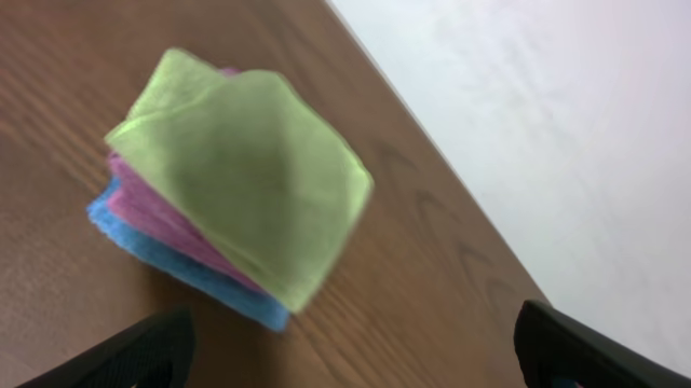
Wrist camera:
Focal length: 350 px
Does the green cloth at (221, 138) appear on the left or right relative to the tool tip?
left

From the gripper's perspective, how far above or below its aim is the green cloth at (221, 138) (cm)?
up: 1.0 centimeters

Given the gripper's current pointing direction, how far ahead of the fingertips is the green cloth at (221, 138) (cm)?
13.4 centimeters

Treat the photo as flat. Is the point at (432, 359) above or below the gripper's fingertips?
below

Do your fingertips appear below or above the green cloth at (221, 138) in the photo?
below

